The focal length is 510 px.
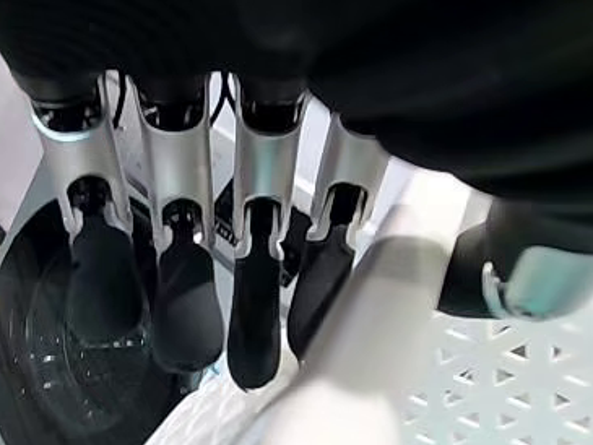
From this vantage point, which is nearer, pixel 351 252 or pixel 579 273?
pixel 579 273

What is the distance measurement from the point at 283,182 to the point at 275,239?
0.01 m

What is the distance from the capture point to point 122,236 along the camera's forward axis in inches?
4.47

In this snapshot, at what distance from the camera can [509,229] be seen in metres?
0.09

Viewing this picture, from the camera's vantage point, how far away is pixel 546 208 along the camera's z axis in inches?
2.85

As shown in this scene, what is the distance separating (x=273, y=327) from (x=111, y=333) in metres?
0.04

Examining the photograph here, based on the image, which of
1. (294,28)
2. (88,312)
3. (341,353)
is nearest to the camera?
(294,28)

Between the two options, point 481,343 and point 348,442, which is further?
point 481,343

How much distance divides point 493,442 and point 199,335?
0.11 m

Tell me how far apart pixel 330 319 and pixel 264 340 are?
3.3 cm

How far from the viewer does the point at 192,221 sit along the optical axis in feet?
0.41

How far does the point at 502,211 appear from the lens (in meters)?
0.09

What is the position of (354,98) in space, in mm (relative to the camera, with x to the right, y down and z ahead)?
(7, -15, 65)

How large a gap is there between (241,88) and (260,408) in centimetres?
9.2

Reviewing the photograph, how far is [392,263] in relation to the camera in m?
0.11

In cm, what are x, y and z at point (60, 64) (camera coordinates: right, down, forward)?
(-3.5, -2.3, 7.5)

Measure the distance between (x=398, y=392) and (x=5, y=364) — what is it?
80.1 centimetres

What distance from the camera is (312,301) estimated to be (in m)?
0.12

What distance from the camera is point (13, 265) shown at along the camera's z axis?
72.0cm

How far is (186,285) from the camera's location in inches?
4.64

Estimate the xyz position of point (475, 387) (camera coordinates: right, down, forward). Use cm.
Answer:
(5.6, 5.2, 16.3)

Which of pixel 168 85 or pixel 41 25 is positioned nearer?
pixel 41 25

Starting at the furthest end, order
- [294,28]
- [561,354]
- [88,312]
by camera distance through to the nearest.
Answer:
[561,354]
[88,312]
[294,28]
